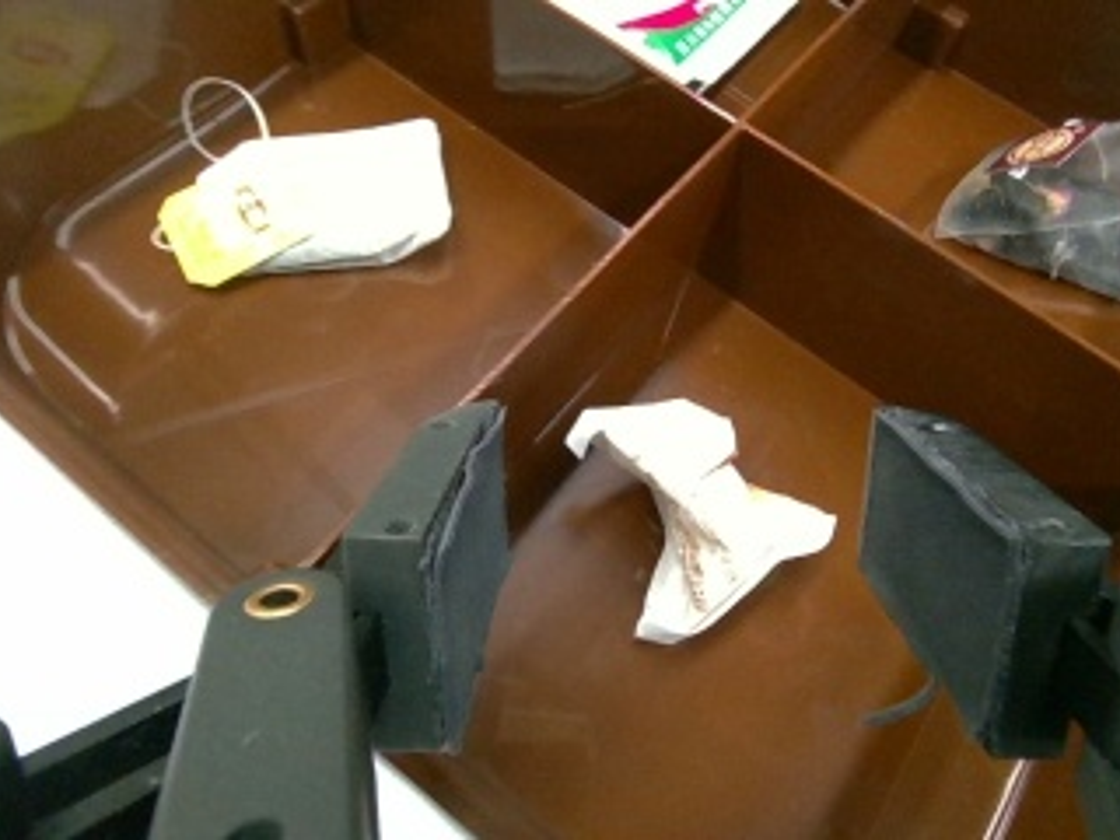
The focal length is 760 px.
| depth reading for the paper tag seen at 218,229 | 17cm |
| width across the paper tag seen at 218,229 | 2cm |
